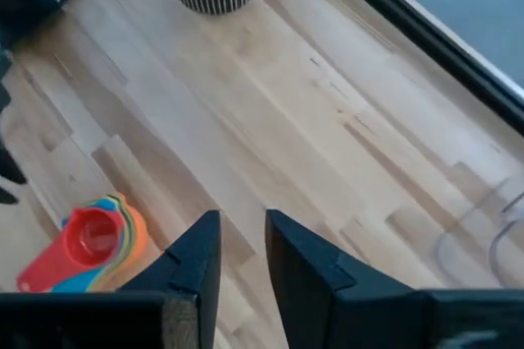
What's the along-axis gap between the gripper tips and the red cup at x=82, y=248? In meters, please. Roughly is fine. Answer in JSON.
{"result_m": 0.20}
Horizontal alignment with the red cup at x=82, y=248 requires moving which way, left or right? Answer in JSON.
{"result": "left"}
